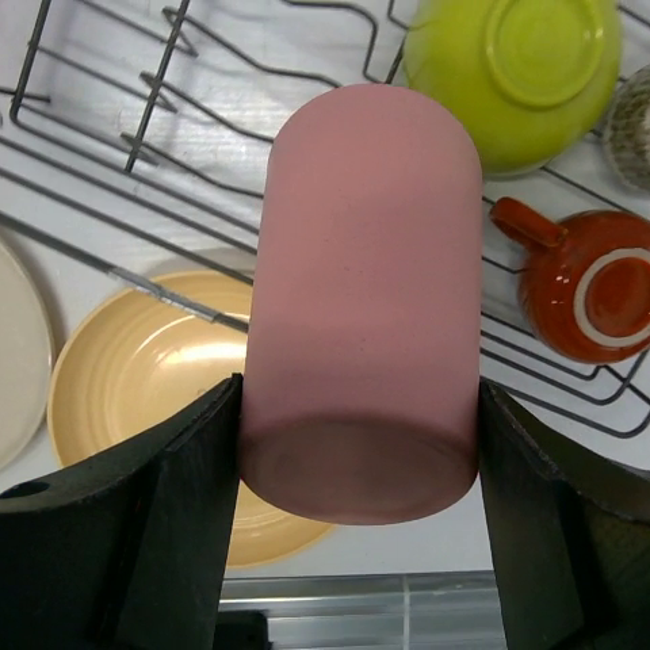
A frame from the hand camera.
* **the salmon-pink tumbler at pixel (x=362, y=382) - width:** 58 mm
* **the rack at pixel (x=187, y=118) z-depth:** 300 mm
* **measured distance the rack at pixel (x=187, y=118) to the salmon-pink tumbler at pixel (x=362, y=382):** 253 mm
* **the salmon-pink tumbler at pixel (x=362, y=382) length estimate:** 118 mm
